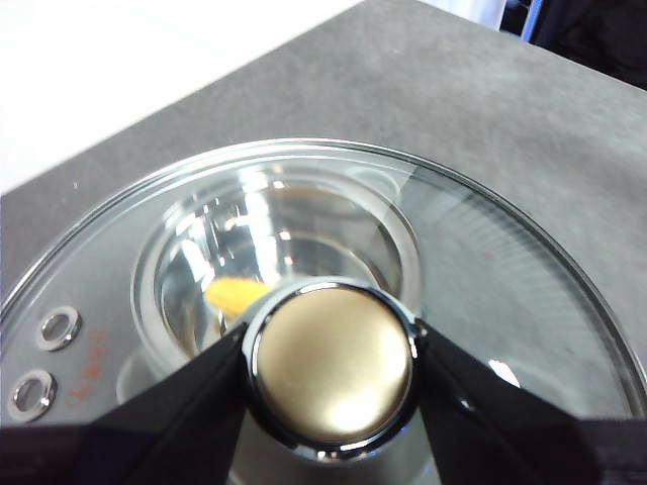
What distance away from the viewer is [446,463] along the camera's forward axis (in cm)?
10.0

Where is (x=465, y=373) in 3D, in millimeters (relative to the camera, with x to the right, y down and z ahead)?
(28, 27, 97)

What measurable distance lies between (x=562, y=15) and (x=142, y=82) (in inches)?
49.17

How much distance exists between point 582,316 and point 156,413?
191 millimetres

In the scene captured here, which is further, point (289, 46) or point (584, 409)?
point (289, 46)

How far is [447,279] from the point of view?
1.714 feet

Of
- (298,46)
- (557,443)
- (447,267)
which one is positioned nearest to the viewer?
(557,443)

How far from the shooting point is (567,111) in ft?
2.367

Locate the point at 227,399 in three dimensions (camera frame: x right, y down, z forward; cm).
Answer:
(-2.3, 3.5, 10.4)

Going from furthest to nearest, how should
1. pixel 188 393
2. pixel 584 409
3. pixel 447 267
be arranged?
pixel 447 267
pixel 584 409
pixel 188 393

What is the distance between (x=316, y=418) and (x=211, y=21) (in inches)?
29.95

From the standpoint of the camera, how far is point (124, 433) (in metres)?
0.065

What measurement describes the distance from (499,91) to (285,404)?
773mm

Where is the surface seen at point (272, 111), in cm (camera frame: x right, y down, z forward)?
(-9.3, -21.0, 73.2)

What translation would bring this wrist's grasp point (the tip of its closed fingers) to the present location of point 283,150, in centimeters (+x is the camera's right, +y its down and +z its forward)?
(-3.1, -8.9, 17.1)

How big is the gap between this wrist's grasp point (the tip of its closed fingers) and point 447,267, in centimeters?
42.1

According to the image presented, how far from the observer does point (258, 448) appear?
0.125m

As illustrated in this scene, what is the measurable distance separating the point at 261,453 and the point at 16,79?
2.014 feet

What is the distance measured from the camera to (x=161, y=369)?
0.341 meters

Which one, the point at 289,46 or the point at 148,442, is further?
the point at 289,46

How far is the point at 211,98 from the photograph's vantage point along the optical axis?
0.755 metres

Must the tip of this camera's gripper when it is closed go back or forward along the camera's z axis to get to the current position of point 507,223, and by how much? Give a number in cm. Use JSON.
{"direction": "forward", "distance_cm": 10.9}

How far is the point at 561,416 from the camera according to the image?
77mm

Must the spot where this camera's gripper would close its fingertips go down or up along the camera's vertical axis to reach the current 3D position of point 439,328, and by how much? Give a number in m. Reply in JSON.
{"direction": "down", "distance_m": 0.064}

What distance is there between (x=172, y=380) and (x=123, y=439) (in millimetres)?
31

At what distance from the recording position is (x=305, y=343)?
106mm

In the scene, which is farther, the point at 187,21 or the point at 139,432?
the point at 187,21
